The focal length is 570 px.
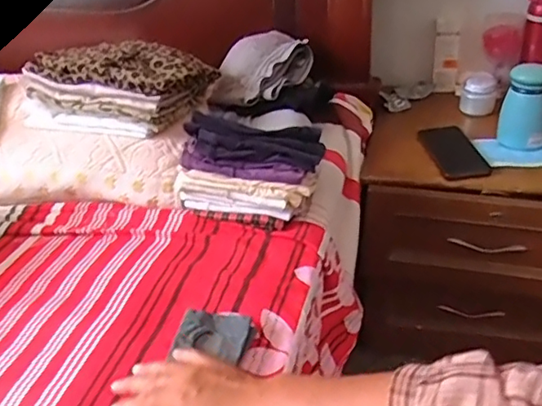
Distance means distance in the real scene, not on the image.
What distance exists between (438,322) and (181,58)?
0.682 meters

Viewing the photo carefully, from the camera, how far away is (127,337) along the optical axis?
0.646m

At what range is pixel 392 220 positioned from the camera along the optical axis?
938 millimetres

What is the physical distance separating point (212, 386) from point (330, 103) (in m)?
0.654

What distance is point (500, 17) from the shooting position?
3.741ft

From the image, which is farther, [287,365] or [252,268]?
[252,268]

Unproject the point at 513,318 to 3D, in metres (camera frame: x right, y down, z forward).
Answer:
(0.439, 0.209, 1.036)

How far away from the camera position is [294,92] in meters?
0.958

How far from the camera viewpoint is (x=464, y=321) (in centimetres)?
107.8

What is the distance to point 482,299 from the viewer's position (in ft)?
3.328

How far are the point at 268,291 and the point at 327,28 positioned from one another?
22.28 inches

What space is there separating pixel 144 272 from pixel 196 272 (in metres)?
0.066

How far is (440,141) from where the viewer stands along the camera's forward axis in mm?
1019

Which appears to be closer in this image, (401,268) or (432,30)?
(401,268)

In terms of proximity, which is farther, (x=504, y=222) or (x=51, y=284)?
(x=504, y=222)

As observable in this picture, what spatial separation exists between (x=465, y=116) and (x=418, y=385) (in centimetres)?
81.7

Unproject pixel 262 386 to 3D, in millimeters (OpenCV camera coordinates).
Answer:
(-7, 159, 496)

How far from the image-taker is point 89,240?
2.635ft

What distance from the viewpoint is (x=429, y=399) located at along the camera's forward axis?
39.5 centimetres

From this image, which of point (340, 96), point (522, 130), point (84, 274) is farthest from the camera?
point (340, 96)

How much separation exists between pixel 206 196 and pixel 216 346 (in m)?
0.242

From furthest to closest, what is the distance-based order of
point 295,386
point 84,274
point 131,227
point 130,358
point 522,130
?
1. point 522,130
2. point 131,227
3. point 84,274
4. point 130,358
5. point 295,386

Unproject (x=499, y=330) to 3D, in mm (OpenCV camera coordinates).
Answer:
(429, 239, 1070)
